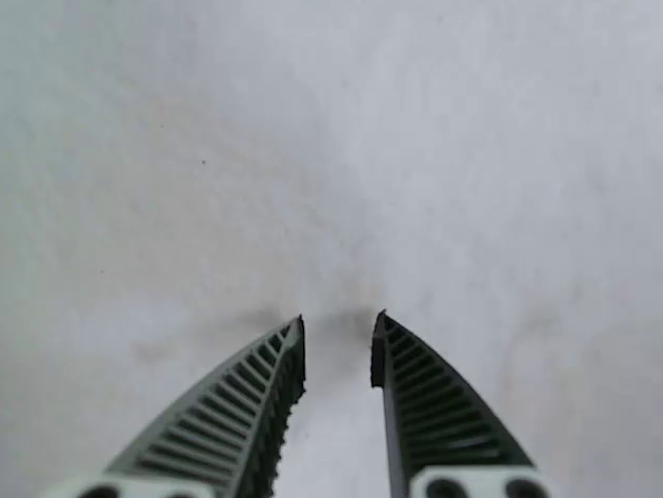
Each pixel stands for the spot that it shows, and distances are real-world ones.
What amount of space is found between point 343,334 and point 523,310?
0.049m

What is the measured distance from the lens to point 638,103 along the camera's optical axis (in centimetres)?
12.2

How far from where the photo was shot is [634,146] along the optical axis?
123 mm

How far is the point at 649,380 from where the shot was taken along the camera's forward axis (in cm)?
13.2

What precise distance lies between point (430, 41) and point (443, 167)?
3.1 centimetres

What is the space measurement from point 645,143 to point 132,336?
0.475 ft

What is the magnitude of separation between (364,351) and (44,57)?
111 millimetres

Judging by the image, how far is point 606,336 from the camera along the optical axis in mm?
130

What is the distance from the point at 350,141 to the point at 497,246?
4.8 cm

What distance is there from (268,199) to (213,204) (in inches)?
0.58

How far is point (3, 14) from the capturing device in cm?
11.8

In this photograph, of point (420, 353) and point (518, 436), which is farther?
point (518, 436)

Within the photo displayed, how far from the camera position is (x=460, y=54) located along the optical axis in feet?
0.394

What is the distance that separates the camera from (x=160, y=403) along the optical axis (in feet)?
0.433

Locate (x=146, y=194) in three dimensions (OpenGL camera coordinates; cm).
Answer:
(-4.8, 1.4, -12.4)

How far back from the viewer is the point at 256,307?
12.8cm

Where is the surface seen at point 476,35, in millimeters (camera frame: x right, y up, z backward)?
(36, 53, -120)

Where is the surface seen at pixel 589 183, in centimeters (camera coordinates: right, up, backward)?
(6.7, 1.7, -12.5)

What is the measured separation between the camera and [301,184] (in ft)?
0.407
